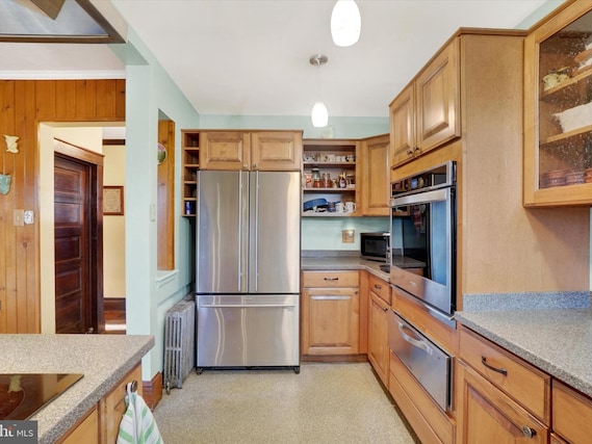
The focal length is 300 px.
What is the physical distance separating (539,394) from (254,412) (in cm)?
179

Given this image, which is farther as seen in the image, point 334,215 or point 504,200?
point 334,215

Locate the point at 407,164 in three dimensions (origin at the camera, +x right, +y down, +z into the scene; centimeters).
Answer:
(77, -39, 208)

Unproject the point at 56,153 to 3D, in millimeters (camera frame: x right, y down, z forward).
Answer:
(-2307, -661, 2945)

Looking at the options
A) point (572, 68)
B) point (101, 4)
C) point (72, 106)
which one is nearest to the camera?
point (101, 4)

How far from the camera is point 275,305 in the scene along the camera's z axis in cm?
267

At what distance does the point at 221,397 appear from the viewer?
91.3 inches

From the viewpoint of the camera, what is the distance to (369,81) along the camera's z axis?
2622 mm

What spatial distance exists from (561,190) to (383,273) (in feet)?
4.27

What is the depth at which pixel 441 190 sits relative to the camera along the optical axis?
1.49 m

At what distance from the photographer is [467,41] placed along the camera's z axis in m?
1.37

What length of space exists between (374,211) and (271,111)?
156cm

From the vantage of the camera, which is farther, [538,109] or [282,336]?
[282,336]

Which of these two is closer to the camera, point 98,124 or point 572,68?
point 572,68

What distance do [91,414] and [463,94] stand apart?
178cm

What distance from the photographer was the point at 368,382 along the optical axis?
8.30 ft

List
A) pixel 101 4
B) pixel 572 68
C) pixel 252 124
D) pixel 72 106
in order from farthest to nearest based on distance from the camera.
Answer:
pixel 252 124 > pixel 72 106 > pixel 572 68 > pixel 101 4

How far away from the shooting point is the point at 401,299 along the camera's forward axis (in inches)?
79.9

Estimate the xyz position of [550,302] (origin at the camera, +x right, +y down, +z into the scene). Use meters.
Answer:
(1.20, 0.38, 1.41)

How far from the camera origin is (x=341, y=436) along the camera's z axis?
6.25 feet

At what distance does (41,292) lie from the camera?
8.35 feet

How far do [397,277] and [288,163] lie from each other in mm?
1432

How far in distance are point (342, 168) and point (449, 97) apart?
77.1 inches
